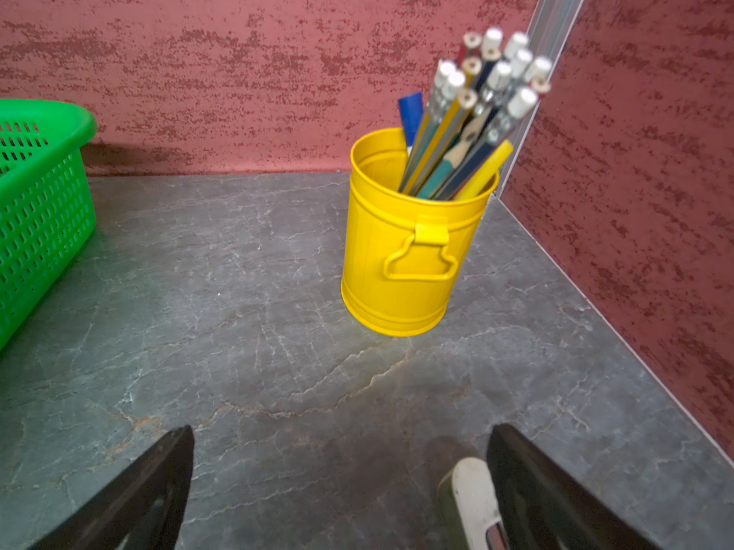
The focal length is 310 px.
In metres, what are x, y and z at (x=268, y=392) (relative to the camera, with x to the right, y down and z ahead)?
(-0.067, 0.073, 0.203)

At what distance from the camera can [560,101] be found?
0.394m

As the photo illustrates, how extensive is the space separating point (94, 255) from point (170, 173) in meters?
0.186

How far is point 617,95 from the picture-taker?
0.332 meters

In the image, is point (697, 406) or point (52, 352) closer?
point (52, 352)

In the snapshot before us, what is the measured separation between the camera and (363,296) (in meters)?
0.232

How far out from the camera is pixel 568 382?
240mm

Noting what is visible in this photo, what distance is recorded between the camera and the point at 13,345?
19.5 centimetres

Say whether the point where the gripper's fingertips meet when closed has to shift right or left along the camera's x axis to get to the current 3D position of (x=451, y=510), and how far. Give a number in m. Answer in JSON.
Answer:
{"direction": "right", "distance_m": 0.050}

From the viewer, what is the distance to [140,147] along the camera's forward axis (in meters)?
0.374

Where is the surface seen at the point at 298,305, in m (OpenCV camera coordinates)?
(-0.059, 0.024, 0.256)

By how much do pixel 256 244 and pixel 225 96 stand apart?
19.9 cm

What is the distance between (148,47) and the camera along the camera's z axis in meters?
0.312

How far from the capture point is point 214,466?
17.0 centimetres

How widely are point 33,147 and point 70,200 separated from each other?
0.286 feet

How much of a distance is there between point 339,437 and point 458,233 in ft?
0.443

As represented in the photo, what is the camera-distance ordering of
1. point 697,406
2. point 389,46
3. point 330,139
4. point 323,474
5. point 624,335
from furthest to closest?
point 330,139 → point 389,46 → point 624,335 → point 697,406 → point 323,474

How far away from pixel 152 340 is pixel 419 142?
0.221 m

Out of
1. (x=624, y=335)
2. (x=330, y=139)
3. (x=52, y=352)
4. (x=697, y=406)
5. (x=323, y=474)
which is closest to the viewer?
(x=323, y=474)

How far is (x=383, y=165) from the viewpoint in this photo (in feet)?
0.787

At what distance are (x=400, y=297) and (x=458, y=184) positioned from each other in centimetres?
8.5

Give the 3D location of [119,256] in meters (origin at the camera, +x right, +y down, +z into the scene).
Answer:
(-0.231, -0.016, 0.264)

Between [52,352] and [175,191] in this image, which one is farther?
[175,191]

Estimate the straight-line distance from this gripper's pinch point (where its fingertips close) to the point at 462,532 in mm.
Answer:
98

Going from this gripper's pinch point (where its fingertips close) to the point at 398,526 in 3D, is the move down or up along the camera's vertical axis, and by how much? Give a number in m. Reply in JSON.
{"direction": "down", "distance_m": 0.073}

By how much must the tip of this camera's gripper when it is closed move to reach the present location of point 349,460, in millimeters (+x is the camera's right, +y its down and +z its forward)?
(-2, 53, 87)

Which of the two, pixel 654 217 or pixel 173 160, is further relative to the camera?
pixel 173 160
